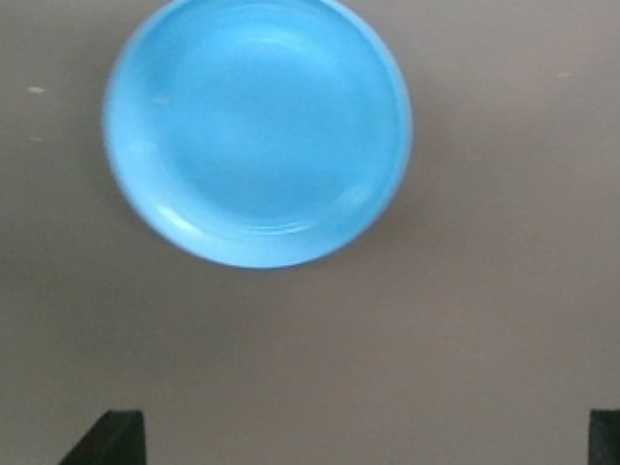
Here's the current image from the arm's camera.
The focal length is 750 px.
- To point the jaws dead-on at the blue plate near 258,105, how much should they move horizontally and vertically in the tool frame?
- 10.0 cm to the left, 5.6 cm up.
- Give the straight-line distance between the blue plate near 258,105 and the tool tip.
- About 38.0 cm.
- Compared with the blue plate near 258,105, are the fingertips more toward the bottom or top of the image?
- Bottom.
